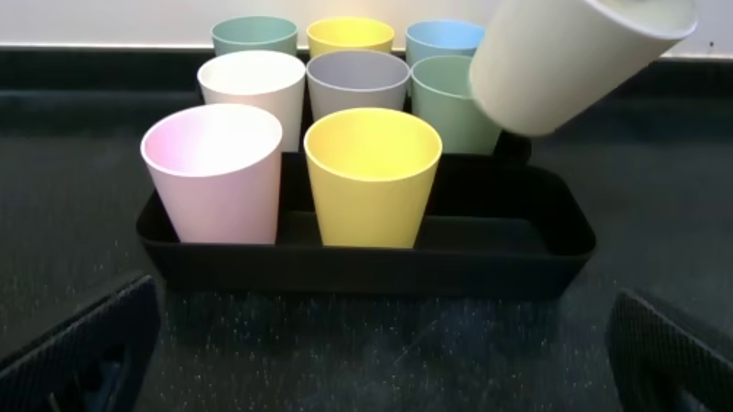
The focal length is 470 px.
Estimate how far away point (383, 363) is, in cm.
24.5
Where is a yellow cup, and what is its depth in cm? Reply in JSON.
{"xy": [373, 146], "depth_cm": 29.2}
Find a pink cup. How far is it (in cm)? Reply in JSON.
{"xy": [210, 148], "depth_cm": 29.0}
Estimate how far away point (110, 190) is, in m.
0.359
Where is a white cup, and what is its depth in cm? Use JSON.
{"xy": [577, 32], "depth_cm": 18.0}
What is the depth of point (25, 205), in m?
0.342
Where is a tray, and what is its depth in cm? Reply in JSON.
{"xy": [505, 241], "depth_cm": 32.0}
